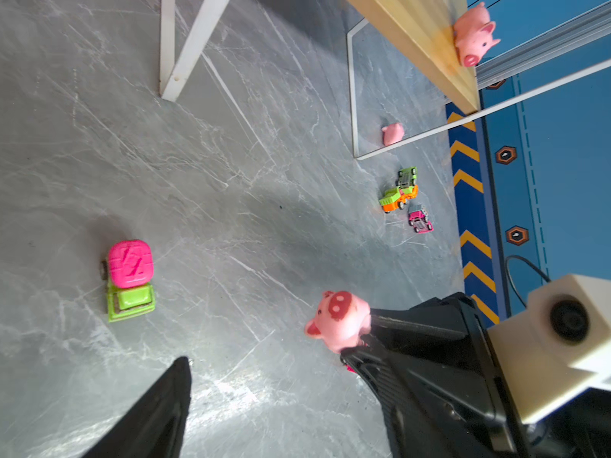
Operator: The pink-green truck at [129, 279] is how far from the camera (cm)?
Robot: 15.9cm
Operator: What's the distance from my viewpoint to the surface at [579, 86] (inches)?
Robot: 24.6in
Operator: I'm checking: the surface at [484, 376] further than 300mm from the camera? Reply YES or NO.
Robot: NO
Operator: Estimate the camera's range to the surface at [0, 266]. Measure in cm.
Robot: 14.1cm
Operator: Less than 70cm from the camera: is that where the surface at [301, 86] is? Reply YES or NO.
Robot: YES
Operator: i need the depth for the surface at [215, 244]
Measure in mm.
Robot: 237mm
